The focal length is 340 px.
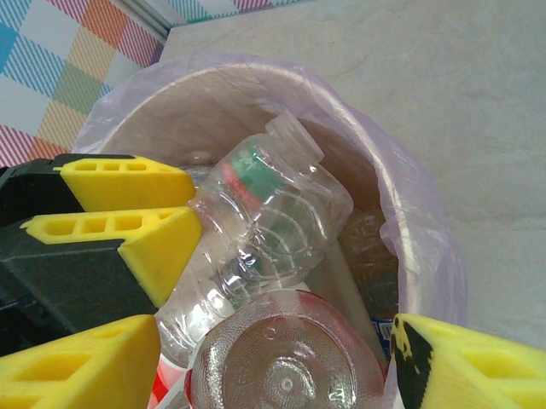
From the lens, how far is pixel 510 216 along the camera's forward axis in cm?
35.4

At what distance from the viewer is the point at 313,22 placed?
1.886 ft

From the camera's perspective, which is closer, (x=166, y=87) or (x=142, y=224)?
(x=142, y=224)

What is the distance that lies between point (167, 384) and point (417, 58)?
48.4cm

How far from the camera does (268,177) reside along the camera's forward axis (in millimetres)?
178

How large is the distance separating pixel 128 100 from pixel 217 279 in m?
0.150

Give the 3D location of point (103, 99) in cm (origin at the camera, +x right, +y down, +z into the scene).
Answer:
(-11.7, -7.5, 23.5)

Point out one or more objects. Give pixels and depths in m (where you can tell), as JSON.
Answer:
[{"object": "pink bag", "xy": [409, 200], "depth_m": 0.130}, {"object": "bin", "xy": [350, 162]}, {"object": "red-tinted bottle", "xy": [286, 371]}]

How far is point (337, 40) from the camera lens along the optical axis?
1.763ft

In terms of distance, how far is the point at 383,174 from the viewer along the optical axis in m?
0.133

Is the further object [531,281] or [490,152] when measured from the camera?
[490,152]

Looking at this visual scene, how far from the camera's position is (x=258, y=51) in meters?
0.630

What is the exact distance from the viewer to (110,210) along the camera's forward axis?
175mm

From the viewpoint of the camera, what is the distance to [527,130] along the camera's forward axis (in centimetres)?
36.5

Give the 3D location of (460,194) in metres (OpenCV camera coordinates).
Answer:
(0.221, -0.013, 0.385)

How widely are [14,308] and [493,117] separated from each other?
0.464m

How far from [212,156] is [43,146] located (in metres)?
0.597

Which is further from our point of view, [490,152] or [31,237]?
[490,152]
